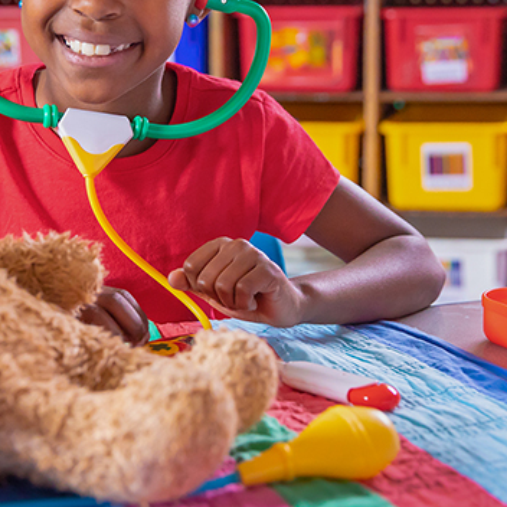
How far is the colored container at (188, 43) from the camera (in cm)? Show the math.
Opposite edges: (204, 18), (205, 73)
Physical size: about 11.0 cm
Size in pixels = sqrt((205 - 204)^2 + (73 - 18)^2) = 55 px
Focal length: about 950 px
Distance = focal length * physical size / size in pixels = 950 * 11.0 / 55 = 190.0 cm
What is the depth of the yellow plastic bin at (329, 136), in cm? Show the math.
Opposite edges: (283, 106), (361, 106)
Physical size: about 18.1 cm
Size in pixels = 361 - 283 = 78 px
Distance = focal length * physical size / size in pixels = 950 * 18.1 / 78 = 220.4 cm
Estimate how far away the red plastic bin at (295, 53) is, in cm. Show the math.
Opposite edges: (239, 48), (359, 48)
Physical size: about 27.9 cm
Size in pixels = 359 - 239 = 120 px
Distance = focal length * physical size / size in pixels = 950 * 27.9 / 120 = 220.9 cm
